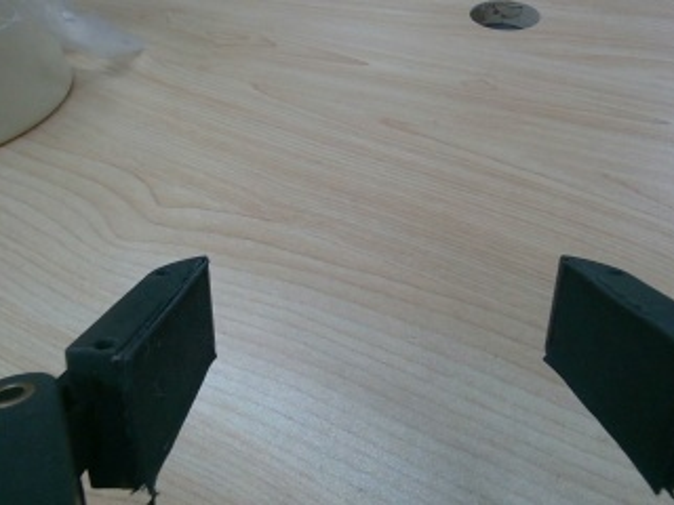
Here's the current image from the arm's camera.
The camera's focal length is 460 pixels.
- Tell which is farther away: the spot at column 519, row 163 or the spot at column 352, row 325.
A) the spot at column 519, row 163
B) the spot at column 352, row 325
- A)
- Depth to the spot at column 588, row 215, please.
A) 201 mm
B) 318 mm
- A)
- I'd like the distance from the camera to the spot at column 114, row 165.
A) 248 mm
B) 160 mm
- A)
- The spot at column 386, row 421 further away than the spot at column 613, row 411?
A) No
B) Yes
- B)
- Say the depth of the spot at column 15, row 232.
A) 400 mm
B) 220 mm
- B)
